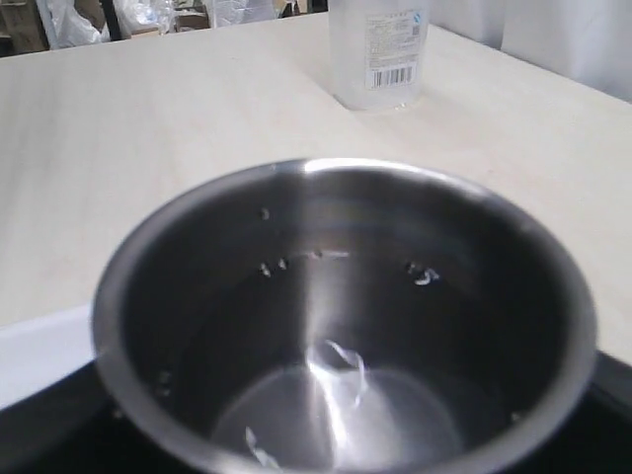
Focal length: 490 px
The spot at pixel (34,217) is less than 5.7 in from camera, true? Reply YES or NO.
NO

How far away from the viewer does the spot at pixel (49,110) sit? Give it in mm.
403 mm

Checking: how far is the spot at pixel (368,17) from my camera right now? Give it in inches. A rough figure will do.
13 in

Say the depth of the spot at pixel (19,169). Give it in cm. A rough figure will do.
32 cm

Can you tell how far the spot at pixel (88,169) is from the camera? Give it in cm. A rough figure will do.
32 cm

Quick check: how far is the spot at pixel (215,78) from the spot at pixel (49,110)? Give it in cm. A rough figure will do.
14 cm

